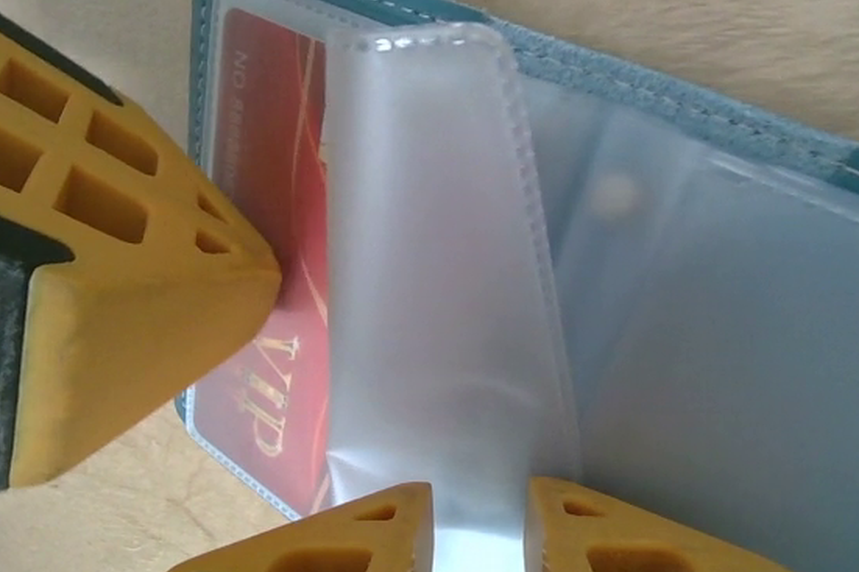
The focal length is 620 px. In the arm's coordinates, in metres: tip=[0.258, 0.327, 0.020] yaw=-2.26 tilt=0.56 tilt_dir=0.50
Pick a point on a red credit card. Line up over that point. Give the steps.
Red credit card: at (270, 212)
Where the gripper would land: (492, 497)
Error right in the picture ≈ -0.044 m
Error up in the picture ≈ 0.042 m
Picture right, in the arm's axes = (cos(yaw), sin(yaw)) = (cos(-2.26), sin(-2.26)) = (-0.636, -0.772)
Picture up, in the arm's axes = (-sin(yaw), cos(yaw)) = (0.772, -0.636)
Move = error right × picture right + error up × picture up = -0.044 × (-0.636, -0.772) + 0.042 × (0.772, -0.636) = (0.060, 0.007) m
Goal = tip + move = (0.258, 0.327) + (0.060, 0.007) = (0.318, 0.334) m
Length of the move = √(0.060² + 0.007²) = 0.060 m
Lined up before the move (within 0.02 m)? 0.060 ≥ 0.02, so no
